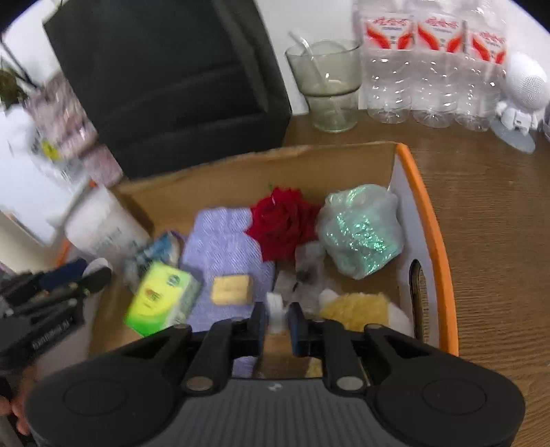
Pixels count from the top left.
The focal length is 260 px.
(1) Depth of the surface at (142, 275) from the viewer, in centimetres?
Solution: The depth is 22.0 centimetres.
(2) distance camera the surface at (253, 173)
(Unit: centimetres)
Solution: Approximately 19.6 centimetres.
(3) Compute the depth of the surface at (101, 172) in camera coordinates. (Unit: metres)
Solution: 0.362 metres or so.
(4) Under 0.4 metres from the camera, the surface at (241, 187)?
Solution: yes
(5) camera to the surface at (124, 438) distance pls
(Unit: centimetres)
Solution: About 3.1 centimetres from the camera.
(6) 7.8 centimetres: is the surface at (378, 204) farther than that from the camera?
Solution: yes
